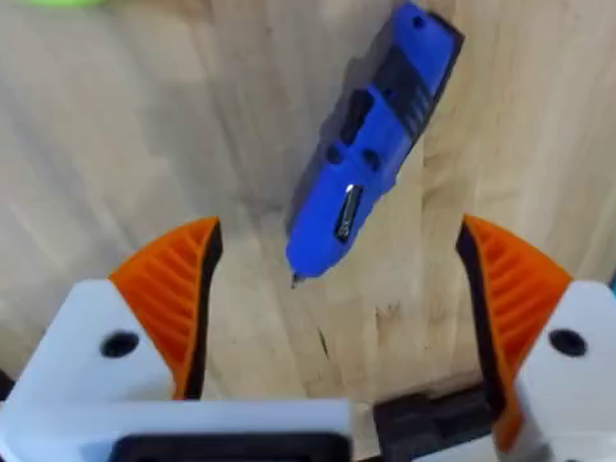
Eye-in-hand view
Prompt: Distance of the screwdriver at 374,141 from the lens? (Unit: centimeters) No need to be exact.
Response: 29 cm

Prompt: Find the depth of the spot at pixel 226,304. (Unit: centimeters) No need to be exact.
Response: 42 cm

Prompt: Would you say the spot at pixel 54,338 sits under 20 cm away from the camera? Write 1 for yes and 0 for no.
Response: 1

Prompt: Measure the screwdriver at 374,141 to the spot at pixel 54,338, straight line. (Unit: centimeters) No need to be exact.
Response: 21 cm

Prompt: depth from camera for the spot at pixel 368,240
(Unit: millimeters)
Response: 404 mm

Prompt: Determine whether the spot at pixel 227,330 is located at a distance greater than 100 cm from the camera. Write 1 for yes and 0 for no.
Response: 0

